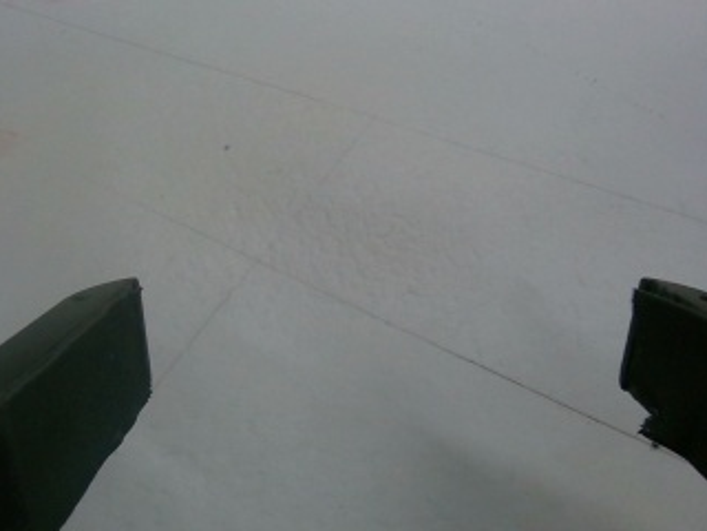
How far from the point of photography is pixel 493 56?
0.247 meters

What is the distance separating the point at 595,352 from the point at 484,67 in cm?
15.5

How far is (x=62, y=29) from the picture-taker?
11.23 inches

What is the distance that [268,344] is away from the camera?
0.524ft

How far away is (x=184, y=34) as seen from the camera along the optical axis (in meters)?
0.275

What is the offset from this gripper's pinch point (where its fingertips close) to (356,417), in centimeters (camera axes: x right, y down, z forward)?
(-0.4, 3.7, 3.2)

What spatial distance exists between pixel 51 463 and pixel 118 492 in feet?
0.290

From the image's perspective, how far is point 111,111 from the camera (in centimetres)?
23.6

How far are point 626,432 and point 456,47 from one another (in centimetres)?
20.0

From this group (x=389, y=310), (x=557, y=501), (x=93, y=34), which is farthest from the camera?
(x=93, y=34)

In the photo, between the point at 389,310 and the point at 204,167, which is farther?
the point at 204,167

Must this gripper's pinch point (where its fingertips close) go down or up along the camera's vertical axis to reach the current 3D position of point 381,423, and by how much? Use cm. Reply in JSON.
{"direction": "down", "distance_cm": 3.9}

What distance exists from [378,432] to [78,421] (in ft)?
0.303

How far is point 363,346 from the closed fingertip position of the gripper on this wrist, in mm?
49

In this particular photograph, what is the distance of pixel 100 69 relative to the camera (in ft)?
0.847

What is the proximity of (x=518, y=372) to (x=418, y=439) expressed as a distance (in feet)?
0.125

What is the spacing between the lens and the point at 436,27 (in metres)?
0.265

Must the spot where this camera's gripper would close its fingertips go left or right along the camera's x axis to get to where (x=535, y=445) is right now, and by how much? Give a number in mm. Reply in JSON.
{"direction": "right", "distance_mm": 47}

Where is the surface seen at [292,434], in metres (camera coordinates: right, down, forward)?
(-0.018, 0.051, 0.143)

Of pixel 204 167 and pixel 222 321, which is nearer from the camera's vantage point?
pixel 222 321

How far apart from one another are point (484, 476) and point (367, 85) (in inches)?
7.19

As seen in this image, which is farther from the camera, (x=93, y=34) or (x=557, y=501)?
(x=93, y=34)

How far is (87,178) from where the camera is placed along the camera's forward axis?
0.685ft

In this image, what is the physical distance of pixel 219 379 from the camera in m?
0.153

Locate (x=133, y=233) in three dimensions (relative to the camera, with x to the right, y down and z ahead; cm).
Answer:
(-8.8, -1.3, 18.9)

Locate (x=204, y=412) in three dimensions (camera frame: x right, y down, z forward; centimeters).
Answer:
(-4.6, 4.6, 14.7)

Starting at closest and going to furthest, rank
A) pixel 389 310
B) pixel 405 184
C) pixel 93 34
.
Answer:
pixel 389 310 < pixel 405 184 < pixel 93 34
